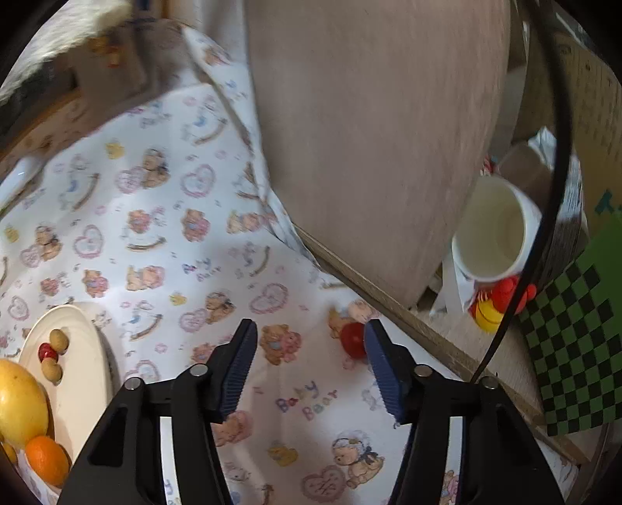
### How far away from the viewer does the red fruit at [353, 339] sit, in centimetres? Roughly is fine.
16 cm or so.

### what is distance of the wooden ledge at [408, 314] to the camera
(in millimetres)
It's roughly 182 mm from the lens.

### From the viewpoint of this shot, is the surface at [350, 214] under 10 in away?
yes

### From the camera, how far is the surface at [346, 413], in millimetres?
About 133 mm.

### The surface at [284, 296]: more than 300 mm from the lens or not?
no

